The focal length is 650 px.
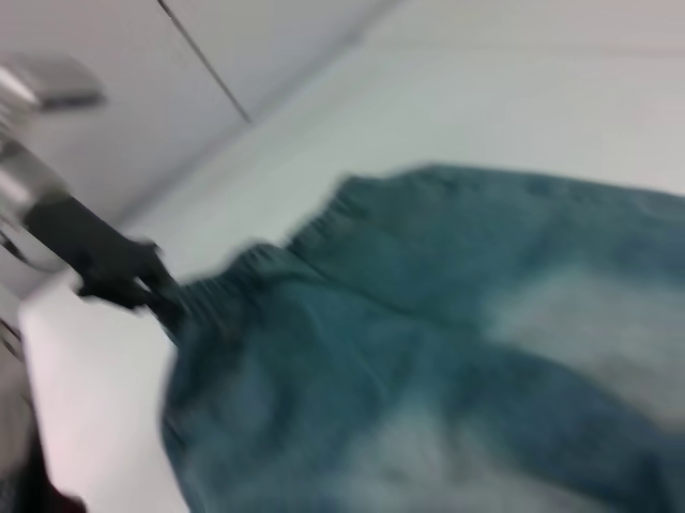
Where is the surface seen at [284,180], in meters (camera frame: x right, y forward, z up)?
(-0.073, 0.721, 0.087)

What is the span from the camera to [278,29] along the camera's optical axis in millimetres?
886

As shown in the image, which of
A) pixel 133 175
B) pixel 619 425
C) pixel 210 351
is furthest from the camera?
pixel 133 175

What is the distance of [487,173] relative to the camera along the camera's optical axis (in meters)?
0.518

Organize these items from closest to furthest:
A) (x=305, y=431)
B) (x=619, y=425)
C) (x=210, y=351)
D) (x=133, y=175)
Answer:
(x=619, y=425)
(x=305, y=431)
(x=210, y=351)
(x=133, y=175)

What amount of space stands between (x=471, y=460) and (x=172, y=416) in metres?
0.257

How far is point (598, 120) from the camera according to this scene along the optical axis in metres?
0.503

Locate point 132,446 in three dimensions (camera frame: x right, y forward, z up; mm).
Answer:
(-170, 511, -148)

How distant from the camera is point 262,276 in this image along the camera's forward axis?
56.3 centimetres

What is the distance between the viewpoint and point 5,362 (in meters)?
2.375

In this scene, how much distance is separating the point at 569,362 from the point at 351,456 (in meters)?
0.137

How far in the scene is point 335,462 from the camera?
389mm

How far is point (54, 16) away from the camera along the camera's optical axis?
2.452ft

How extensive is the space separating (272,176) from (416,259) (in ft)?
1.004

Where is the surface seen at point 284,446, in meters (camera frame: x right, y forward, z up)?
(-0.042, 0.421, -0.122)

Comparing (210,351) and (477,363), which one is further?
(210,351)

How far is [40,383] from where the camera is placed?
66.6 centimetres

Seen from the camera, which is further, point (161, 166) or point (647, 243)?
point (161, 166)

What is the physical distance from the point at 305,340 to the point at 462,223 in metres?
0.147

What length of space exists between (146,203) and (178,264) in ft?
0.741

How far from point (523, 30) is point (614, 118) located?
23.0cm

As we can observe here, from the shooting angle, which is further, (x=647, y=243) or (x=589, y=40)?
(x=589, y=40)

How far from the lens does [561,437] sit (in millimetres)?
324
